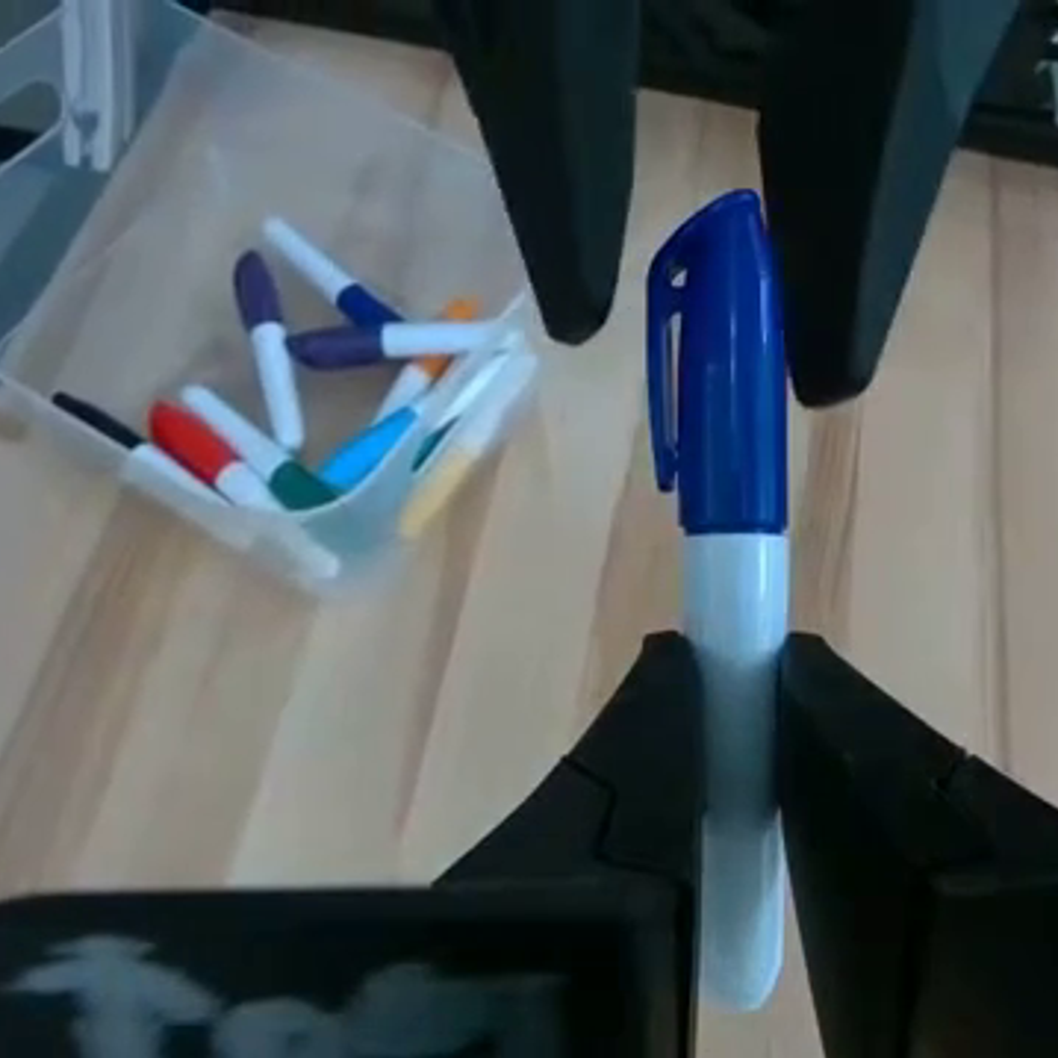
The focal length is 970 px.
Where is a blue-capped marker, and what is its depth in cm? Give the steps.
Location: (714, 411)
Opposite edges: (714, 202), (726, 1003)
Apparent span = √((726 - 714)² + (1003 - 202)²) = 801 px
Actual span ≈ 8.8 cm
Distance from the camera = focal length × actual span / apparent span = 970 × 8.8 / 801 = 10.7 cm
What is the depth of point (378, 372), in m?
0.358
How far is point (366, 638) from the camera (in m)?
0.314
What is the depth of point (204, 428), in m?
0.326
